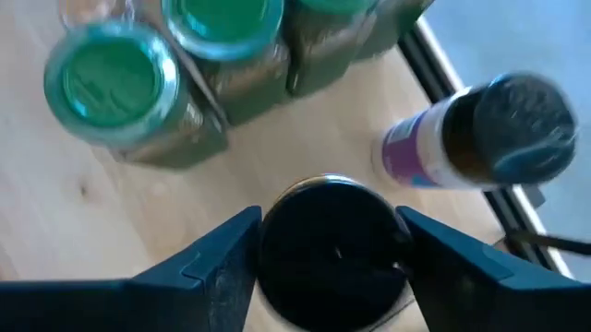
Where along the depth axis is the point at column 276, row 112, counting from the camera, in millimeters?
Answer: 216 mm
Depth to the point at column 58, row 270, please. (Unit: millimeters)
Answer: 235 mm
So how far away from us is the point at column 151, row 191 in this picture, in millimeters?
Answer: 246 mm
Compared with the point at column 231, row 268, is the point at column 241, row 15 farther from the camera? True or false?
Answer: true
Find the distance between the point at column 356, row 100 and the camera. (Unit: millimeters)
Answer: 223 mm
How far away from the viewer does the point at column 143, row 131 sit, in millimeters?
Answer: 103 mm
